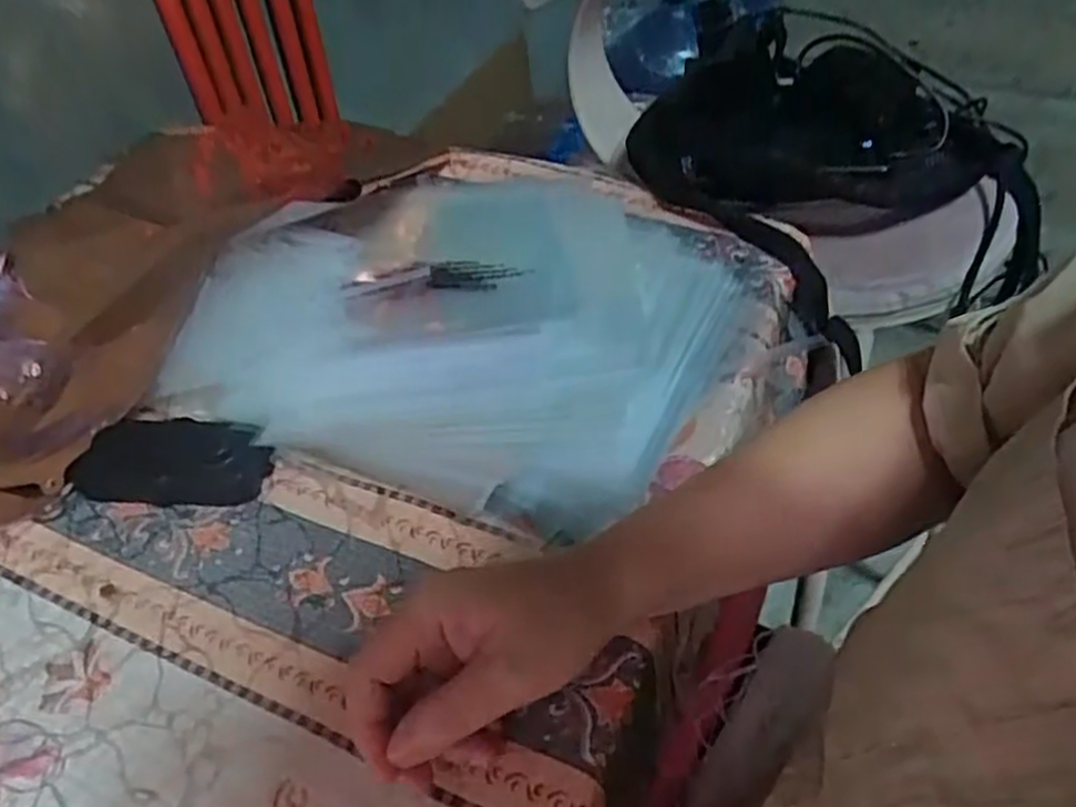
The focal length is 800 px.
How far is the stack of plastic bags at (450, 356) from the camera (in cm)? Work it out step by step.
Edge pixels: (228, 248), (696, 406)
True size ~ 32.8 cm
Size in pixels = sqrt((696 - 228)**2 + (406 - 248)**2) = 494 px
Depth = focal length * true size / size in pixels = 800 * 32.8 / 494 = 53.1 cm
